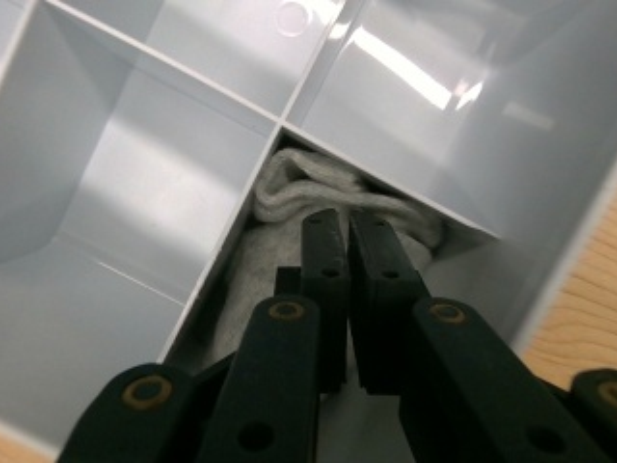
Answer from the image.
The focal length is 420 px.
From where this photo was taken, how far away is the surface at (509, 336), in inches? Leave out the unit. 3.2
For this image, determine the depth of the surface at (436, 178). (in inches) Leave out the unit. 6.0
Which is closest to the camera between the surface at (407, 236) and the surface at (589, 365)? surface at (407, 236)
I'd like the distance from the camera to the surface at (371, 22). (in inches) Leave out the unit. 5.8
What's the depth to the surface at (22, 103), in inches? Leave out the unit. 4.1
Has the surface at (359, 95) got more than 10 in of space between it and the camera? No.
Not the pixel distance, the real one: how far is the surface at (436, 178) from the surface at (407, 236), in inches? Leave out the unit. 1.8
